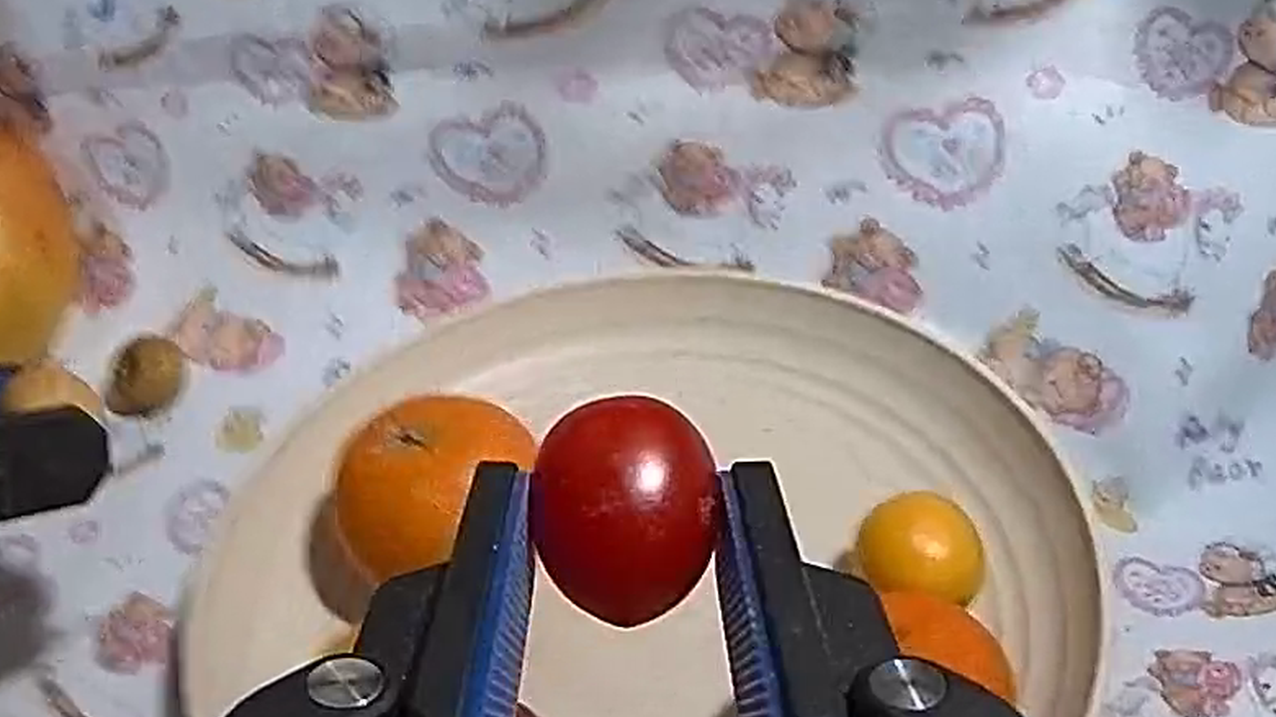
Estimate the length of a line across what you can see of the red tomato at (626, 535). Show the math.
Real size ~ 2.8 cm
Endpoints: (626, 395), (626, 627)
Size in pixels = 627 - 395 = 232 px
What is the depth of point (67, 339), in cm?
31.6
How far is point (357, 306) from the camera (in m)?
0.31
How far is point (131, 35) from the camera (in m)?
0.28
